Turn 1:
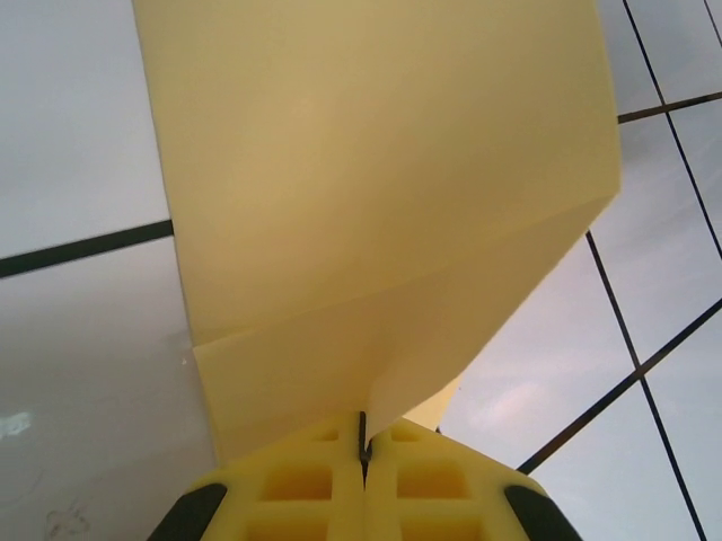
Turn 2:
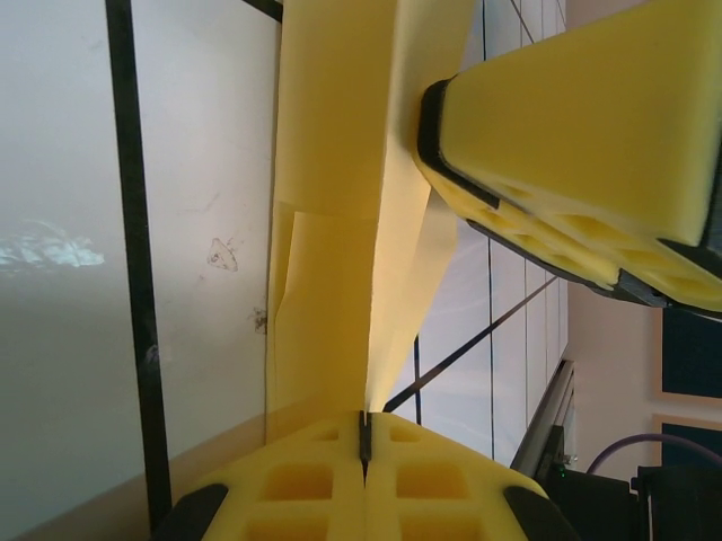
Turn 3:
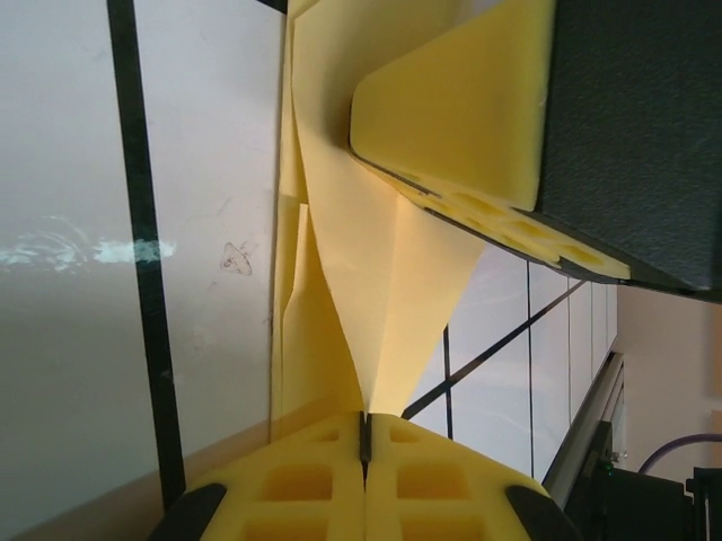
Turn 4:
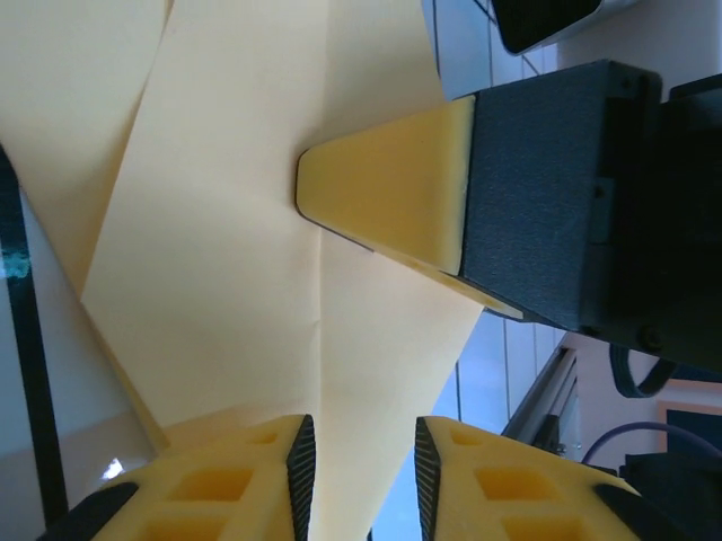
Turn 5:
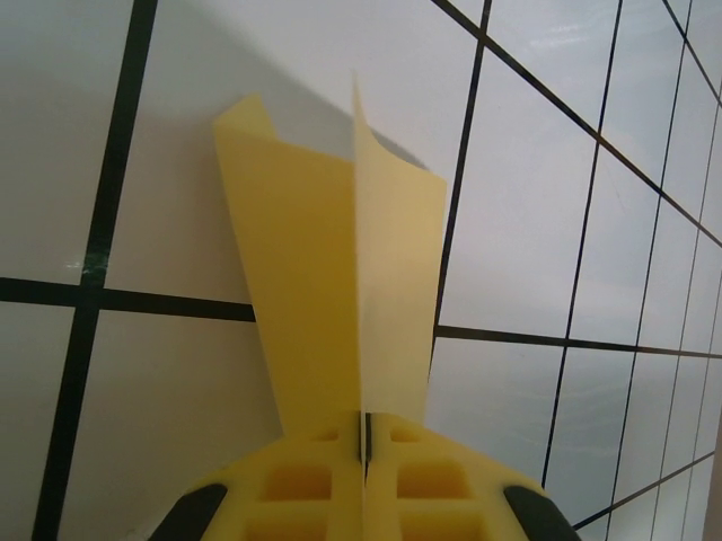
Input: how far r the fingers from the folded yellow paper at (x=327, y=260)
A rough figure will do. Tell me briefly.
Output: Estimated at 4 cm.
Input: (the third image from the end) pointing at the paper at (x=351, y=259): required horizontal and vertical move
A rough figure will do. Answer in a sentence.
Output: Move 0 cm to the left and 3 cm up to align with the paper at (x=351, y=259).
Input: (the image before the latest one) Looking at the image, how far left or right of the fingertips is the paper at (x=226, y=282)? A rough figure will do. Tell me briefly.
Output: Estimate: 4 cm to the left.
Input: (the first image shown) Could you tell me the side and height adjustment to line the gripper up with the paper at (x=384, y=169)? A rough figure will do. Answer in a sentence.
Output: Move 1 cm to the right and 4 cm up.
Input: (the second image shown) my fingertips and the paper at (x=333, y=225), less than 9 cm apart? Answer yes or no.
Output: yes
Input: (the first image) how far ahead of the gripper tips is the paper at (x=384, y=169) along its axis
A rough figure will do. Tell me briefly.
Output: The paper at (x=384, y=169): 7 cm.
